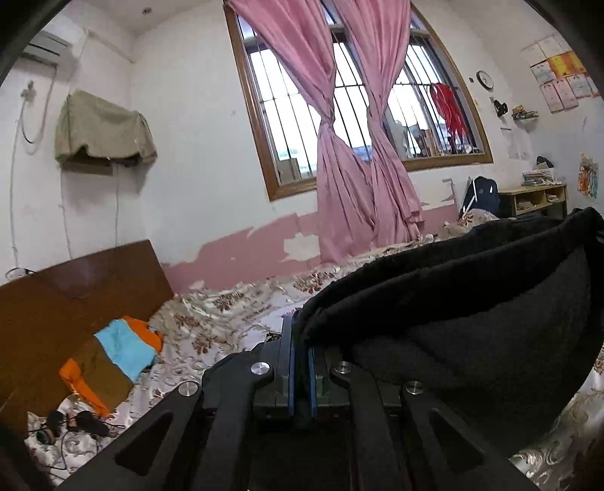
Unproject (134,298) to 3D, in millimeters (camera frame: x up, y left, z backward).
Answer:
(-191, 889, -1019)

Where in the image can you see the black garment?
(472,302)

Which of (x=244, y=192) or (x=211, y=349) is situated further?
(x=244, y=192)

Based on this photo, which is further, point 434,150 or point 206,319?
point 434,150

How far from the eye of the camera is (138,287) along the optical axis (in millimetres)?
1094

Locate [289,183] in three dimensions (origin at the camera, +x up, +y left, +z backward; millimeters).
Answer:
(482, 58, -1352)

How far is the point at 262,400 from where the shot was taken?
0.065 metres

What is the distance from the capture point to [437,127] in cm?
128.2

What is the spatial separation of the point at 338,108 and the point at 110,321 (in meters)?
1.779

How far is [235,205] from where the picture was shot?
4.508 ft

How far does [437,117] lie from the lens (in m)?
1.263

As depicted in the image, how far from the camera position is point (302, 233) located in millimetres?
1404

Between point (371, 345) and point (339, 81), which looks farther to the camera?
point (339, 81)

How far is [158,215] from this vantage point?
1375 millimetres

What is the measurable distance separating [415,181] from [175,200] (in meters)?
1.589

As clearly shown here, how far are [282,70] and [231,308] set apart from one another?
1.581 meters

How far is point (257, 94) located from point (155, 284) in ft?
4.600

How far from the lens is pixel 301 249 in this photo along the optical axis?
1.422 m
